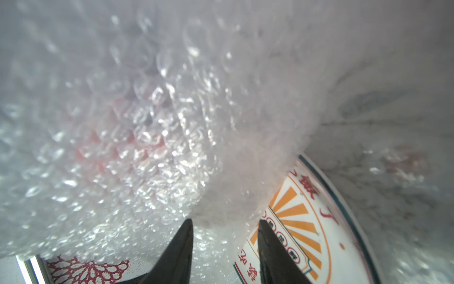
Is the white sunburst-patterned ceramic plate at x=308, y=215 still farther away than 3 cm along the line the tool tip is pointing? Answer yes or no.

No.

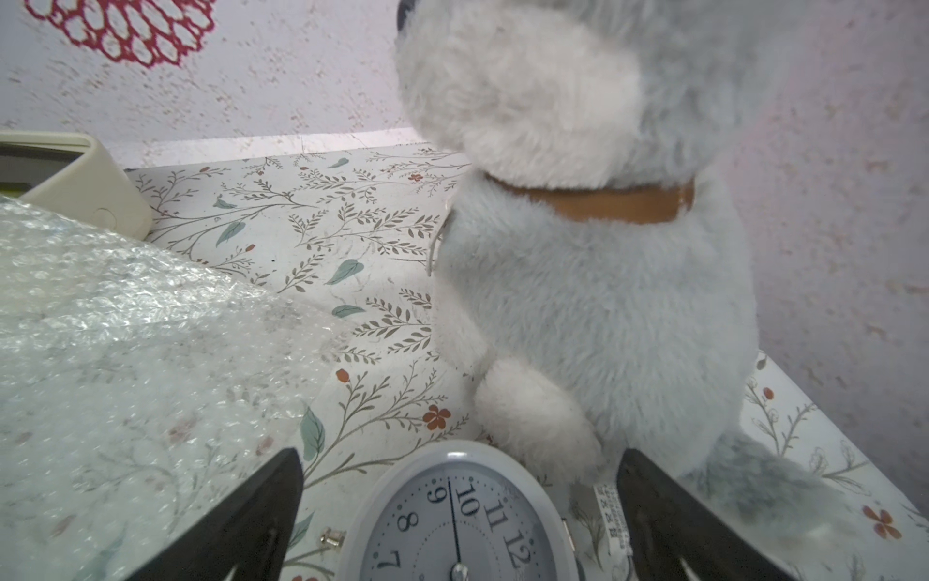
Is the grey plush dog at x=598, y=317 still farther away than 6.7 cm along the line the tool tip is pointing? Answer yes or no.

No.

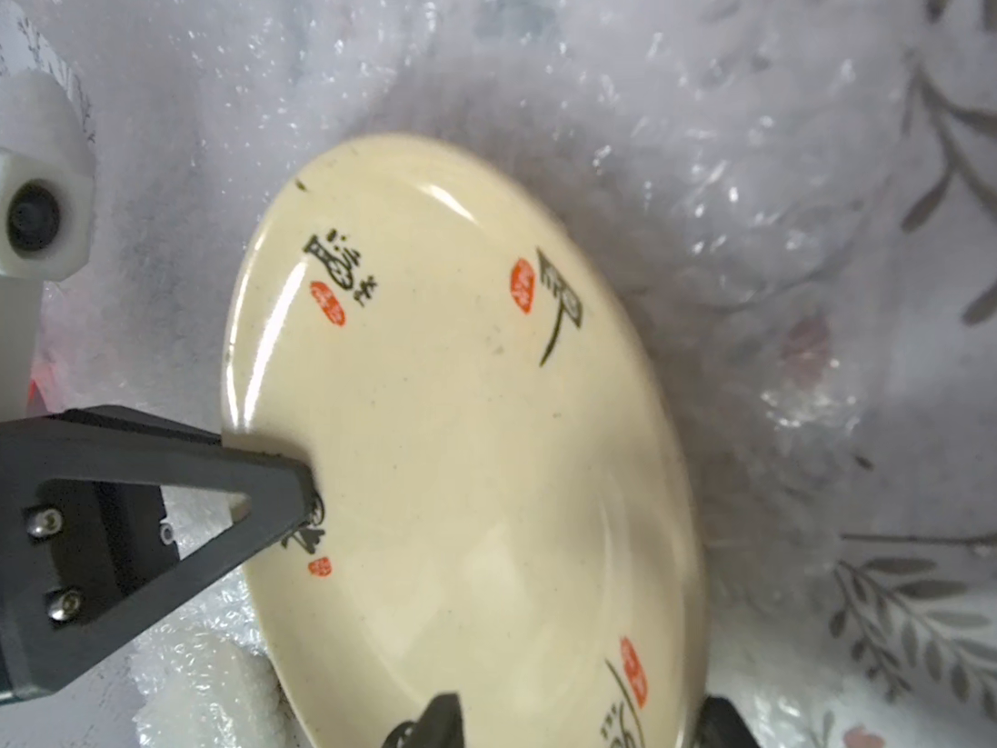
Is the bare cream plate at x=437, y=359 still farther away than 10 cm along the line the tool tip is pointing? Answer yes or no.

No.

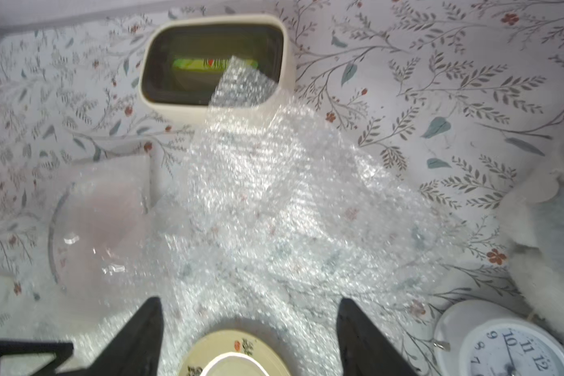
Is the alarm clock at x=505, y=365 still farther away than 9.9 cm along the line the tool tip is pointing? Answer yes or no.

No.

